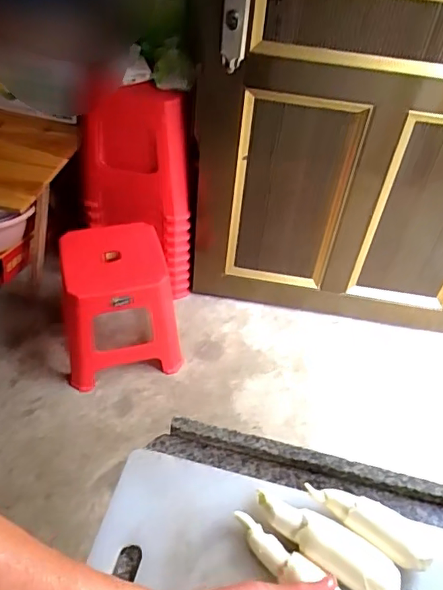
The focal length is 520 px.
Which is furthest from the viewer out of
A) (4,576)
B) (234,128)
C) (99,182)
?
(99,182)

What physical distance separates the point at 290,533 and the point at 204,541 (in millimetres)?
81

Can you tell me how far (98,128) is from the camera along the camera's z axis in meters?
1.494

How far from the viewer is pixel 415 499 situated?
533mm

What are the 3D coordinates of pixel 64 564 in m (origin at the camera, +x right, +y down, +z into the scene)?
(-0.100, 0.172, 0.334)

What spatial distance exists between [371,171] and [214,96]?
490 millimetres

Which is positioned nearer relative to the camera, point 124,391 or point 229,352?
point 124,391

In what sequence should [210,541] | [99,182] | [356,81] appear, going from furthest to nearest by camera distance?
1. [99,182]
2. [356,81]
3. [210,541]

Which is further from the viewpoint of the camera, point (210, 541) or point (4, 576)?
point (210, 541)

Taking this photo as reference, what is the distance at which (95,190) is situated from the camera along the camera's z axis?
5.227 ft

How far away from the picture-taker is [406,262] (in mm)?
1616

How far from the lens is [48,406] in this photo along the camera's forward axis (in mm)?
1503

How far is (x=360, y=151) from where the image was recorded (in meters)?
1.406

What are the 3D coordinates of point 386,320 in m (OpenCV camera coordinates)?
(0.554, 0.085, 1.759)

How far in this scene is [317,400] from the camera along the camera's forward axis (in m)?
1.559

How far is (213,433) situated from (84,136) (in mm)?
1237

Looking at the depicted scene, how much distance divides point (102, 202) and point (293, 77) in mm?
682

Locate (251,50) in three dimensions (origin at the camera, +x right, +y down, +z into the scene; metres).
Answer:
(0.069, -0.561, 1.197)

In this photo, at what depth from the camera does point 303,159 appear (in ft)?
4.775

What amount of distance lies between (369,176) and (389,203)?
9.9cm

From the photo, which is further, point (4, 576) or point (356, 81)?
point (356, 81)

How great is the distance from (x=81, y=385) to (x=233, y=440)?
1.069 metres

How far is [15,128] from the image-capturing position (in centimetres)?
153.7
